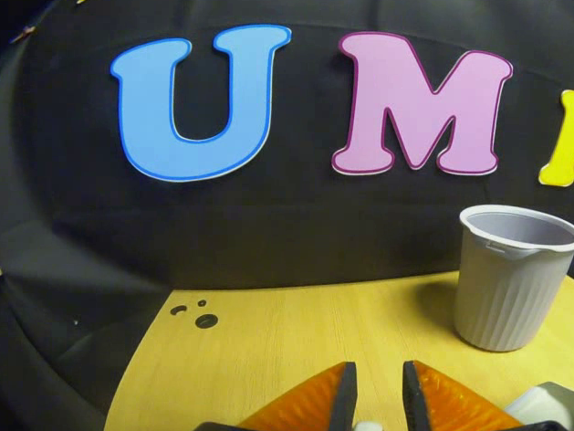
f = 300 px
Need to know if the spot at pixel (308,316) is further from the camera than the white ribbed garbage bin at (515,278).
A) Yes
B) No
Answer: A)
how far away is the spot at pixel (174,344) from the camera in this shot
A) 7 centimeters
B) 14 centimeters
C) 49 centimeters
D) 26 centimeters
Answer: C)
At what distance from the camera does the spot at pixel (433,261) appear?
A) 54 centimeters
B) 29 centimeters
Answer: A)
Using depth, how far is the spot at pixel (435,348) from the white ribbed garbage bin at (515,278)?
A) 15 centimeters
B) 22 centimeters
Answer: B)
please estimate depth for the spot at pixel (412,317)
A) 50 centimeters
B) 26 centimeters
C) 96 centimeters
Answer: A)
The spot at pixel (367,144) to the spot at pixel (174,344), how far?
A) 111 centimeters
B) 228 centimeters
C) 54 centimeters
Answer: C)
How far away from the viewer does the spot at pixel (367,144) sit?
A) 14 centimeters
B) 44 centimeters
C) 8 centimeters
D) 24 centimeters
Answer: B)
Work out how far the spot at pixel (231,84) is from the spot at pixel (433,261).
A) 54 centimeters
B) 18 centimeters
C) 31 centimeters
Answer: A)
